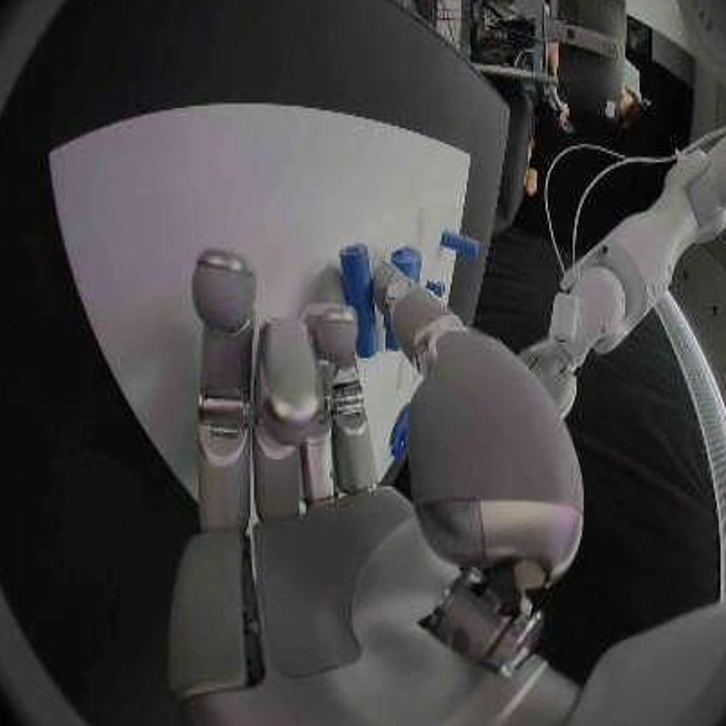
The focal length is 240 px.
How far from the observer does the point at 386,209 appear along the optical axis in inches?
6.19

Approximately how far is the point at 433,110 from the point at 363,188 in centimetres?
11.9

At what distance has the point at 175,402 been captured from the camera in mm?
85

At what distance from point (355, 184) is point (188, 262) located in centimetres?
9.7

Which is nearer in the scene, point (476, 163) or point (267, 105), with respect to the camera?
point (267, 105)

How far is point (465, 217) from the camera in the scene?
0.33 m

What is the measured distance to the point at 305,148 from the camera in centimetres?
9.3

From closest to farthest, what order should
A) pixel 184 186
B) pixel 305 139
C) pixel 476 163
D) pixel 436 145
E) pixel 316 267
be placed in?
1. pixel 184 186
2. pixel 305 139
3. pixel 316 267
4. pixel 436 145
5. pixel 476 163

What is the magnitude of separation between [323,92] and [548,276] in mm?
2237

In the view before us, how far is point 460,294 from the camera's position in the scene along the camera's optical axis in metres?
0.47

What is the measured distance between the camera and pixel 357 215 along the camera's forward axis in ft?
0.45

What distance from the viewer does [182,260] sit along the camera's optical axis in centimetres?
7.1

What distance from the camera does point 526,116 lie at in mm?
836

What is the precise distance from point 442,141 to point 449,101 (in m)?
0.04

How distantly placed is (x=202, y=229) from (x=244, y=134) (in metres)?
0.03

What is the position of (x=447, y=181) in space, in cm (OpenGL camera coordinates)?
(9.2, 15.9, -22.5)

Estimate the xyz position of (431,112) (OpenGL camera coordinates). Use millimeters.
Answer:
(59, 178, -164)

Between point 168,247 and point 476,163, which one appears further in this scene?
point 476,163

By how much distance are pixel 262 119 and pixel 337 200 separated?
5.5cm

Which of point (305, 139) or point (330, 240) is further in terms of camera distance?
point (330, 240)

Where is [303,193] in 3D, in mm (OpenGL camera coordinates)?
(-29, 64, -102)

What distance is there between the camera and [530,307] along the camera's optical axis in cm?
138.3

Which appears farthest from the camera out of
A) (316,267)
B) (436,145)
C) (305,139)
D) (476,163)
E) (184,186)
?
(476,163)
